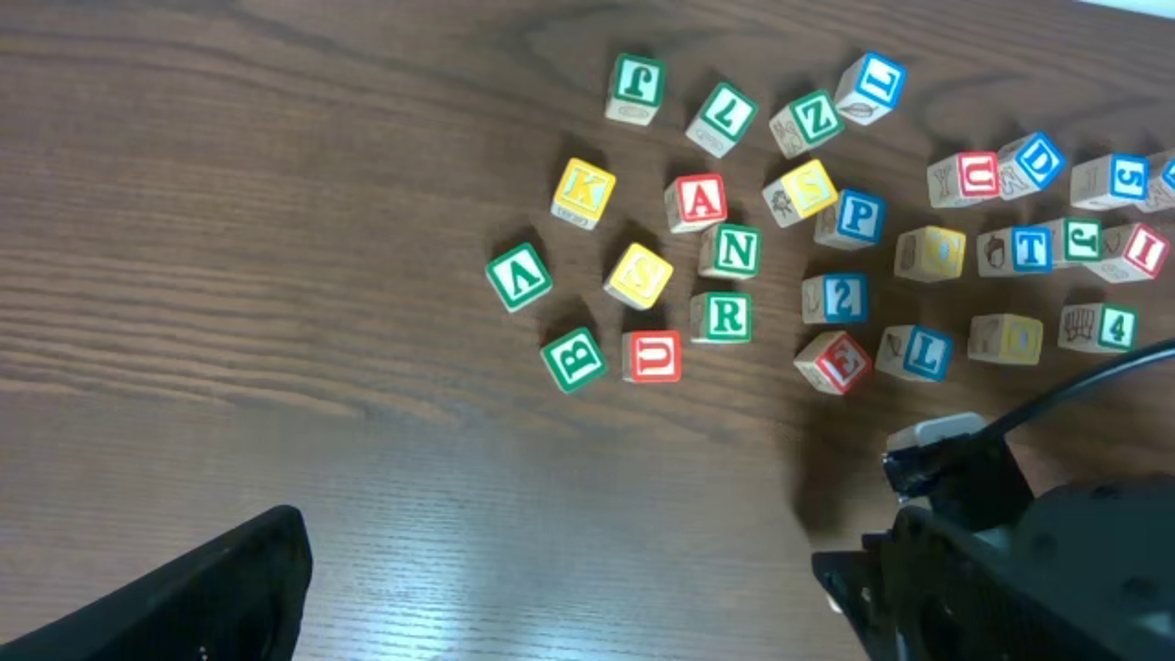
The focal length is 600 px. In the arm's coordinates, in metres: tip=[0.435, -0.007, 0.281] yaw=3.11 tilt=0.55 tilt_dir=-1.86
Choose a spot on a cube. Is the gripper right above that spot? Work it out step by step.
Cube: at (516, 272)
Where the gripper would land: (519, 417)
Gap right in the image ≈ -0.005 m
Gap up in the image ≈ 0.087 m
Image right, in the arm's axes = (cos(yaw), sin(yaw)) = (cos(3.11), sin(3.11)) = (-1.000, 0.032)
Image up, in the arm's axes = (-sin(yaw), cos(yaw)) = (-0.032, -1.000)
Move = gap right × image right + gap up × image up = -0.005 × (-1.000, 0.032) + 0.087 × (-0.032, -1.000) = (0.002, -0.087) m
New position = tip + move = (0.435, -0.007) + (0.002, -0.087) = (0.437, -0.094) m
Distance to move = √(0.002² + (-0.087)²) = 0.087 m
Lined up (within 0.02 m)? 0.087 ≥ 0.02, so no
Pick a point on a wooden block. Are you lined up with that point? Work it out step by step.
Wooden block: at (871, 85)
Where the gripper would land: (519, 417)
Gap right in the image ≈ 0.222 m
Gap up in the image ≈ 0.218 m
Image right, in the arm's axes = (cos(yaw), sin(yaw)) = (cos(3.11), sin(3.11)) = (-1.000, 0.032)
Image up, in the arm's axes = (-sin(yaw), cos(yaw)) = (-0.032, -1.000)
Move = gap right × image right + gap up × image up = 0.222 × (-1.000, 0.032) + 0.218 × (-0.032, -1.000) = (-0.229, -0.211) m
New position = tip + move = (0.435, -0.007) + (-0.229, -0.211) = (0.206, -0.218) m
Distance to move = √((-0.229)² + (-0.211)²) = 0.311 m
Lined up (within 0.02 m)? 0.311 ≥ 0.02, so no
